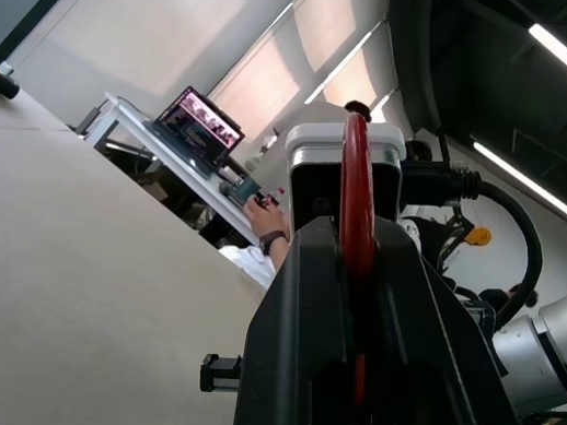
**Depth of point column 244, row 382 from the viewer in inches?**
2.4 inches

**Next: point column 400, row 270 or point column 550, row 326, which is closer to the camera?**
point column 400, row 270

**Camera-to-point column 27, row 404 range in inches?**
7.9 inches

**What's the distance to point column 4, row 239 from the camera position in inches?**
11.4 inches

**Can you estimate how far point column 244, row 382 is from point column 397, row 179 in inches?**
4.5 inches

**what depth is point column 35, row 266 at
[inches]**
11.4 inches

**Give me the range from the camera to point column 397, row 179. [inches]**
6.2 inches

